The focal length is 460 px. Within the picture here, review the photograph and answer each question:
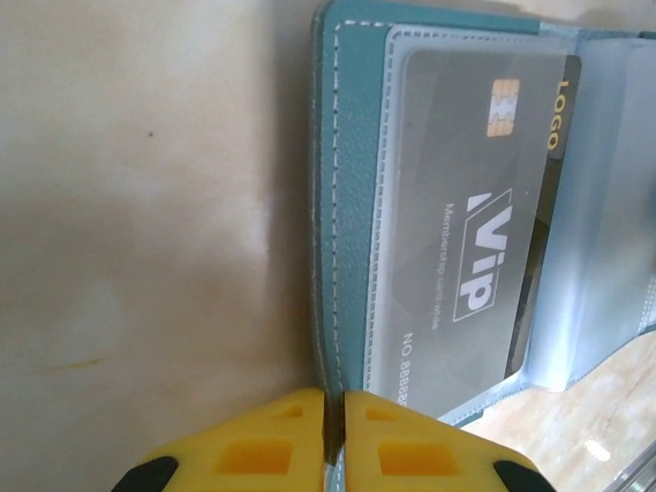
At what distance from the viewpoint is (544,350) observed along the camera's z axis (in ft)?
0.425

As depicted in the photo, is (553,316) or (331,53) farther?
(553,316)

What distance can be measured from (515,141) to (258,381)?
7.4cm

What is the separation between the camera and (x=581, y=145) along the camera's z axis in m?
0.109

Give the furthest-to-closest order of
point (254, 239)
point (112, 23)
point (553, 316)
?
point (553, 316) → point (254, 239) → point (112, 23)

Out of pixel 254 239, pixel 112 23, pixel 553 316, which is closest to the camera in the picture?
pixel 112 23

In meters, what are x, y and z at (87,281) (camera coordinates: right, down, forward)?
(-0.036, 0.005, 0.069)

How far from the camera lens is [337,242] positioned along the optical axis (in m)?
0.079

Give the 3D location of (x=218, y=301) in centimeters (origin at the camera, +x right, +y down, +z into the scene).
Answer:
(-1.9, 1.0, 8.1)

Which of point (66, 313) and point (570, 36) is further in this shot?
point (570, 36)

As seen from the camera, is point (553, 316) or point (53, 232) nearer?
point (53, 232)

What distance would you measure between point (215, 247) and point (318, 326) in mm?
25

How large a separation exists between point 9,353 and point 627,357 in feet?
0.689

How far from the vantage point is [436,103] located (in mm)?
80

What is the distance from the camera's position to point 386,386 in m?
0.097

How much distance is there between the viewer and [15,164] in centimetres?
6.0

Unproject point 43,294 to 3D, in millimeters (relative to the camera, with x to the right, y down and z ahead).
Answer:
(-41, 7, 66)

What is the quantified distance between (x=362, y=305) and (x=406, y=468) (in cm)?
2.9

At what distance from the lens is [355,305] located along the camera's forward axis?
0.280ft

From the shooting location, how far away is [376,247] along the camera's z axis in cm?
8.3

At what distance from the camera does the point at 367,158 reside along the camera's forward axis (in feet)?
0.249

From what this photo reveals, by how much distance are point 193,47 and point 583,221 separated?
0.101m

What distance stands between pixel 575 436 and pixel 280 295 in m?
0.158
